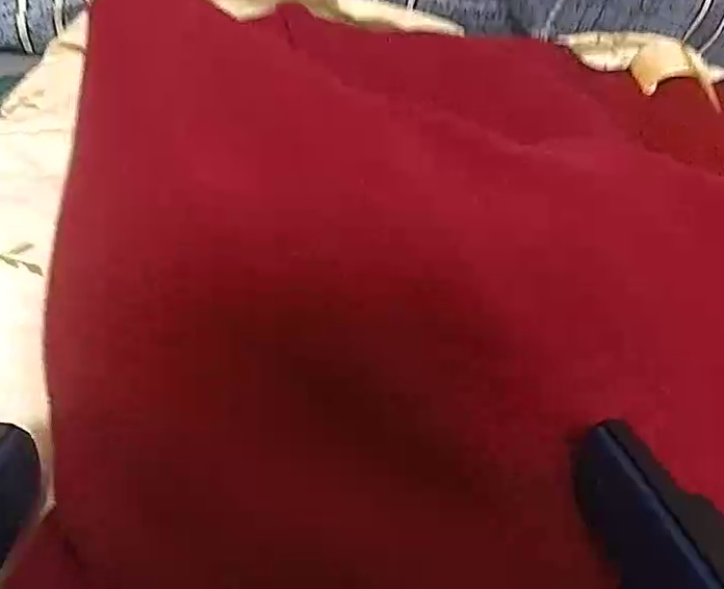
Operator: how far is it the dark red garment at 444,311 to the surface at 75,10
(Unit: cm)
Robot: 18.7 cm
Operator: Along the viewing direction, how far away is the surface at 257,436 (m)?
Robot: 0.100 m
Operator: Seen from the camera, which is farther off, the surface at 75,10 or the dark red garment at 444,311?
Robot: the surface at 75,10
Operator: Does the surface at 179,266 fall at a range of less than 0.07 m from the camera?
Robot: no
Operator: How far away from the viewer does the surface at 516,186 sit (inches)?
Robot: 5.3 in
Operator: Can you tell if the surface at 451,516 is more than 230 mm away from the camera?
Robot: no
